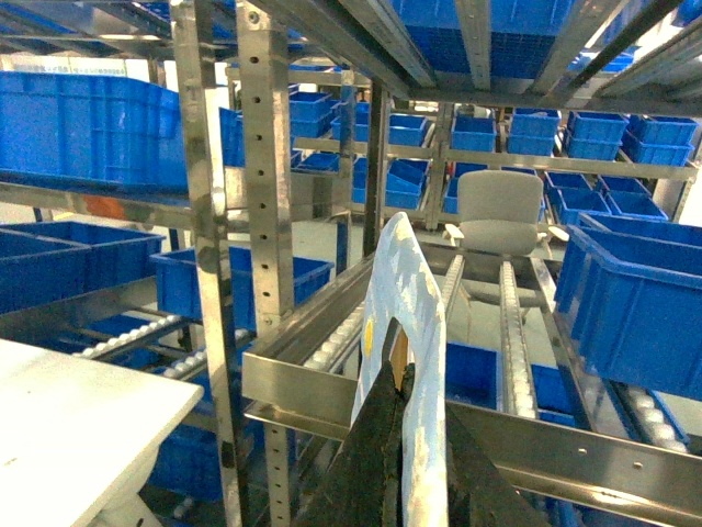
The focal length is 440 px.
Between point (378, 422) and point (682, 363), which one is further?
point (682, 363)

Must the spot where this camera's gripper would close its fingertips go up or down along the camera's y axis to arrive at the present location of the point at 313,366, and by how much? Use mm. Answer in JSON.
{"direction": "down", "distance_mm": 114}

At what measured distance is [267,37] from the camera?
21.15 inches

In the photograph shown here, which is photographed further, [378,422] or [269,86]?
[269,86]

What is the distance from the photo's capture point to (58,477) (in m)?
0.531

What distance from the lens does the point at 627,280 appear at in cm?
57.0

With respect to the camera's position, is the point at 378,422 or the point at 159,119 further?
the point at 159,119

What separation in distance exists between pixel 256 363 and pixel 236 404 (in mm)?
234

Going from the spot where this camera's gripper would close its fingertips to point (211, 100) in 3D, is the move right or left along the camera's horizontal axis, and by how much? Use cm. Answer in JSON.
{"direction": "left", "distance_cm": 20.8}

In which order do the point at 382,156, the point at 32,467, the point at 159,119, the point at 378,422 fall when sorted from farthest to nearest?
the point at 382,156 > the point at 159,119 > the point at 32,467 > the point at 378,422

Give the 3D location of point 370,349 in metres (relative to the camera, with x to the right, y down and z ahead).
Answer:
(0.004, 0.022, 0.125)

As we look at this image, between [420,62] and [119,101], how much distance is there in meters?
0.596

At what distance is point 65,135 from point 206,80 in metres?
0.296

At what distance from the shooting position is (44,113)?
0.700 metres

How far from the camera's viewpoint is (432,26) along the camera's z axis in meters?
0.745

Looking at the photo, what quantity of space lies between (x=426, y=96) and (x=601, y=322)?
0.864m

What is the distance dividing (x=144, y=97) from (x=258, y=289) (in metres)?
0.346

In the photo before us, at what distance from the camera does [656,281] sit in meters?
0.555

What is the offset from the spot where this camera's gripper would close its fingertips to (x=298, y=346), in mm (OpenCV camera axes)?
(-101, 95, 589)

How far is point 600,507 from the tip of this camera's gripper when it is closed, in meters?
0.549

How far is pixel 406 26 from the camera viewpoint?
30.05 inches

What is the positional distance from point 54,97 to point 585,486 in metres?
0.932

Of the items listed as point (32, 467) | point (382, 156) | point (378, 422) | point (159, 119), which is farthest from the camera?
point (382, 156)

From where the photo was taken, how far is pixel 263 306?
2.308 ft

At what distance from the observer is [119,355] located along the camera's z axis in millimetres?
1066

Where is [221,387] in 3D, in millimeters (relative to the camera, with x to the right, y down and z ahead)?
(-231, 196, 741)

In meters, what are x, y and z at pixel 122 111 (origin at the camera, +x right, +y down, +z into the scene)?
(-0.356, -0.244, 0.660)
